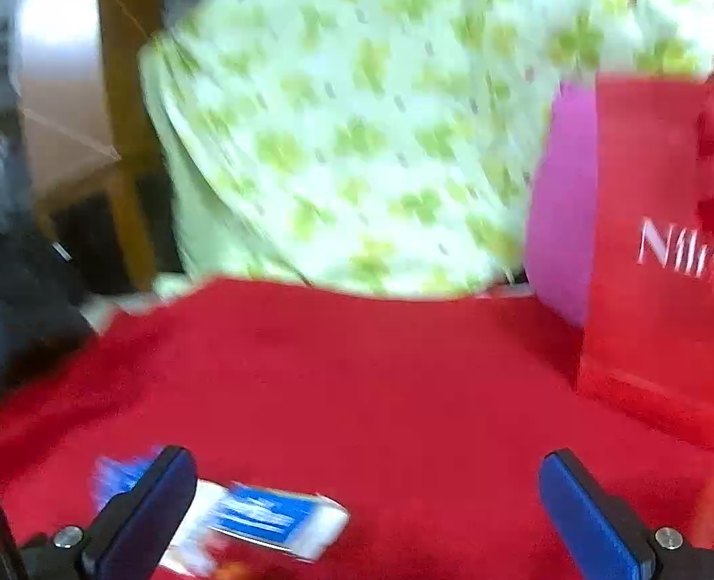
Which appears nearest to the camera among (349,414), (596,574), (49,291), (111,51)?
(596,574)

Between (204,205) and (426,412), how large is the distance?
0.895m

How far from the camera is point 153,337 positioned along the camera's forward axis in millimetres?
662

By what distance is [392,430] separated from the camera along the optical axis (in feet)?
1.373

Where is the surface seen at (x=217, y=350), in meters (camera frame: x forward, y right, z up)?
(0.657, -0.233, -0.098)

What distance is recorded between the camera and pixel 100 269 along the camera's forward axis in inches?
39.63

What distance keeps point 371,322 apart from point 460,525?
0.435 meters

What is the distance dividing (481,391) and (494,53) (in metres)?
0.664

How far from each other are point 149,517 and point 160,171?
119.5cm

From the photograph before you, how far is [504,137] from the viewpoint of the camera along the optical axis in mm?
803

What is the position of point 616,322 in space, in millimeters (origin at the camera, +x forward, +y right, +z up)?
(349, 255, -27)

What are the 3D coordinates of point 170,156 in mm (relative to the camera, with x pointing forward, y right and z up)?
(1045, -524, 387)

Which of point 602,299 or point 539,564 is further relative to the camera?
point 602,299

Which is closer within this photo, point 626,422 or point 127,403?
point 626,422

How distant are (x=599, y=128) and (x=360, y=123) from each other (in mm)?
728

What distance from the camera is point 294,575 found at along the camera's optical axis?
0.264 metres

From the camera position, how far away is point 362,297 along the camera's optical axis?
777 mm

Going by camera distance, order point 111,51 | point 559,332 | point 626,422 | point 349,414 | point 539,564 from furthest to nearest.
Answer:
1. point 111,51
2. point 559,332
3. point 349,414
4. point 626,422
5. point 539,564

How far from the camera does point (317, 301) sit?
2.481 feet

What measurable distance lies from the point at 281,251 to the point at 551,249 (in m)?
0.580

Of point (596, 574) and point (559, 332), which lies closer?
point (596, 574)

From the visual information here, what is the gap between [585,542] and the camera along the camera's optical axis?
0.231 ft

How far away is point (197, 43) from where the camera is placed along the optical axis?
97.4 centimetres
